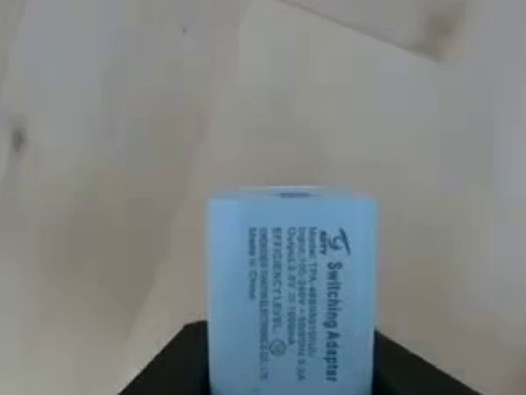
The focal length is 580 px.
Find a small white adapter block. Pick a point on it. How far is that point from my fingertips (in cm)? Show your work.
Where the fingertips would meet: pixel (268, 340), depth ≈ 11.0 cm
Small white adapter block: pixel (291, 349), depth ≈ 7.9 cm
Forward = object depth − fingertip depth = 7.9 − 11.0 = -3.1 cm
Right of the fingertips ≈ 0.0 cm
Down from the fingertips ≈ -0.4 cm
Straight-line distance = √(forward² + right² + down²) = √((-3.1)² + 0.0² + (-0.4)²) = 3.1 cm
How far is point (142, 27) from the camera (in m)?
0.128
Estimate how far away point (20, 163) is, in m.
0.133
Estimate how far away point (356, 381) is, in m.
0.079
